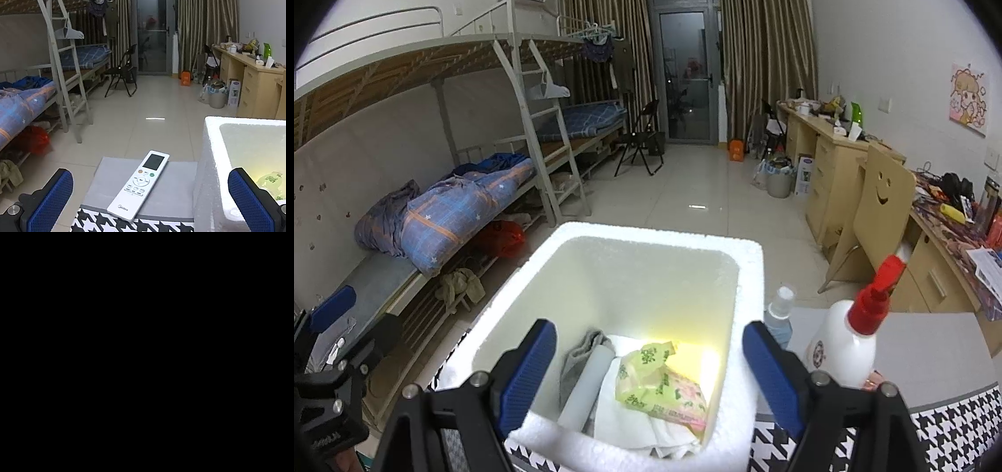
How much distance separates the camera from point (54, 118)?
(A) 2.04 m
(B) 0.40 m
(C) 0.69 m
(D) 1.18 m
(A) 2.04 m
What's the camera depth reading for point (69, 56)?
(A) 2.87 m
(B) 1.73 m
(A) 2.87 m
closest to cam between the white remote at (139, 185) and point (246, 192)?
(A) the white remote at (139, 185)
(B) point (246, 192)
(B) point (246, 192)
Between the white remote at (139, 185) and point (55, 118), what's the distance?
(A) 4.02 m
(B) 1.98 m
(C) 16.47 m
(D) 8.14 m
(B) 1.98 m
I need to know: is point (210, 67) over 6.4 m from the camera?
(A) Yes
(B) No
(B) No
How long would a straight line from point (210, 67) to point (246, 192) be?
(A) 1.83 m
(B) 3.05 m
(C) 0.66 m
(D) 1.10 m
(B) 3.05 m
